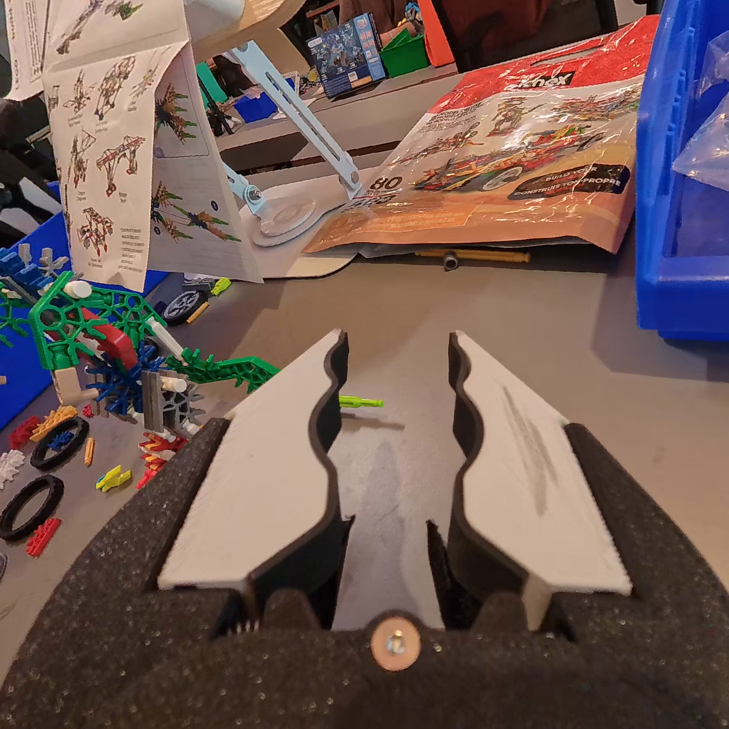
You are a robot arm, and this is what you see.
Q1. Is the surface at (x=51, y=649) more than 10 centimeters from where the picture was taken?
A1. no

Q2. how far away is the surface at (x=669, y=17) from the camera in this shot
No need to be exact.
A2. 15 centimeters

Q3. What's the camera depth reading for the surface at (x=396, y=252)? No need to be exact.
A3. 31 centimeters

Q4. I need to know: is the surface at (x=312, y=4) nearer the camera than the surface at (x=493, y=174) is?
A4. no

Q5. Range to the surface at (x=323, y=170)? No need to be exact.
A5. 50 centimeters

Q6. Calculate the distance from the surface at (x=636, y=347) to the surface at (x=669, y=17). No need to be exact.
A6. 13 centimeters

